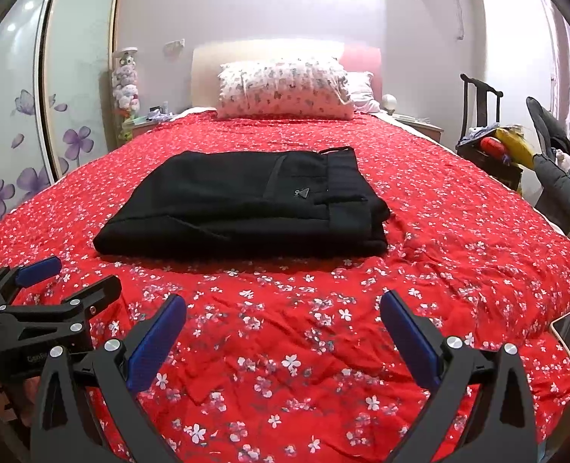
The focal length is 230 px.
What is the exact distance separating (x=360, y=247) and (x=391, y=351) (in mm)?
108

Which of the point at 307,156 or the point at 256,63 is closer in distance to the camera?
the point at 307,156

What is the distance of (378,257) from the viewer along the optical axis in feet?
0.700

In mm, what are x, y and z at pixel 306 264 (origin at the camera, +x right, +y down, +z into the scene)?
(19, 30, 210)

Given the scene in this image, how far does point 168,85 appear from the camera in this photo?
59.86 inches

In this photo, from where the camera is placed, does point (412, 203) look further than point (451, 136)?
No

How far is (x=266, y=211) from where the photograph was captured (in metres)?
0.217

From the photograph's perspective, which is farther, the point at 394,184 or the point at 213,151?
the point at 213,151

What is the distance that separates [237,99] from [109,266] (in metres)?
1.053

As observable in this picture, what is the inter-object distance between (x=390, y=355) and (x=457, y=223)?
0.893 feet

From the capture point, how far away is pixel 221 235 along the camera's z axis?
0.196 m

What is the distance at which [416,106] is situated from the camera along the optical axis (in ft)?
5.118

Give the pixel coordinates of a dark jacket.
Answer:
(561, 192)

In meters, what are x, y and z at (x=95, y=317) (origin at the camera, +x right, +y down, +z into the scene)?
(-0.142, 0.065, 0.123)

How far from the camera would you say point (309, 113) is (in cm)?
101.8

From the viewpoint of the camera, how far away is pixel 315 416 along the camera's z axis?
9.8cm

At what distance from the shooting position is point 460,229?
26.3 centimetres

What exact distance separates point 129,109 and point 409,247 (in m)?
2.194
